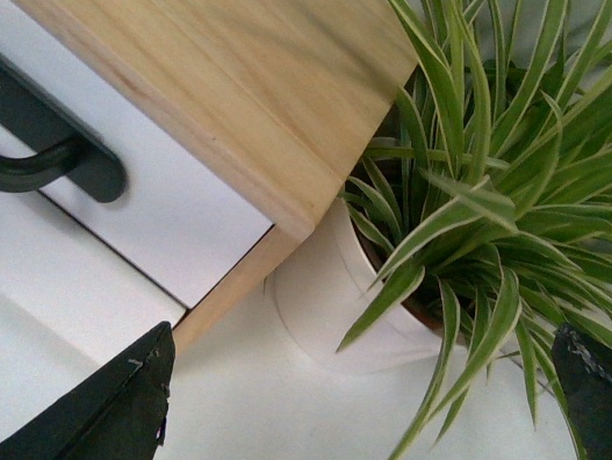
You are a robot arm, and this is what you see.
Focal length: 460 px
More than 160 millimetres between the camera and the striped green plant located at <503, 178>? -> yep
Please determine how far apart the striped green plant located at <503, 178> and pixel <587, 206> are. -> 45 millimetres
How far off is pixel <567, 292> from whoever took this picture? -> 280 millimetres
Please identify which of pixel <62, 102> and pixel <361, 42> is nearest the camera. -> pixel <62, 102>
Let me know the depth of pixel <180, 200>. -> 180 millimetres
